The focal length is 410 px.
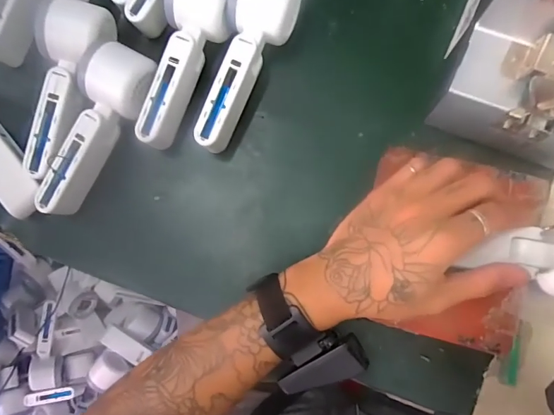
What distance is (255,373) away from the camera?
0.995ft

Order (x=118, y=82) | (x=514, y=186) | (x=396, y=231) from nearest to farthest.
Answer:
1. (x=396, y=231)
2. (x=514, y=186)
3. (x=118, y=82)

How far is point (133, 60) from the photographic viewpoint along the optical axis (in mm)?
388

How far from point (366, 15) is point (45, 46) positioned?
295mm

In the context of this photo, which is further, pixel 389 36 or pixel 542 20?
pixel 389 36

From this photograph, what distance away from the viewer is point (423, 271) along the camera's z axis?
273mm

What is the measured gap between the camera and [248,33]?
36.6cm

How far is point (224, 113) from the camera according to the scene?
0.360m

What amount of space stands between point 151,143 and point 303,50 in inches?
6.72

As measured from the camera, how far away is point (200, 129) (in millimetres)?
358

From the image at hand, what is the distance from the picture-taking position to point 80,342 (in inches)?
29.90

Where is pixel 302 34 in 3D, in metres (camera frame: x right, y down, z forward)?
(0.024, -0.166, 0.403)

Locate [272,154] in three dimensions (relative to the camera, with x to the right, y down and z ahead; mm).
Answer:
(-5, -50, 392)

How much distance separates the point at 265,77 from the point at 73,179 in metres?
0.201

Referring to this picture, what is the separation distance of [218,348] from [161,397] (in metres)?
0.056

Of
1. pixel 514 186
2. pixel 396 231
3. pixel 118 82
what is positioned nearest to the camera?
pixel 396 231

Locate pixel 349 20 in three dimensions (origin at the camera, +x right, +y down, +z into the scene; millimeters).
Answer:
(69, -178, 402)

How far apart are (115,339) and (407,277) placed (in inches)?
24.42

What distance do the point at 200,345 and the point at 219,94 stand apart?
0.212m

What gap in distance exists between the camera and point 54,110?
36.5 centimetres

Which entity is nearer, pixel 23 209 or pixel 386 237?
pixel 386 237

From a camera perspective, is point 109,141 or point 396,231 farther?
point 109,141

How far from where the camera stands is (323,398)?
505 mm
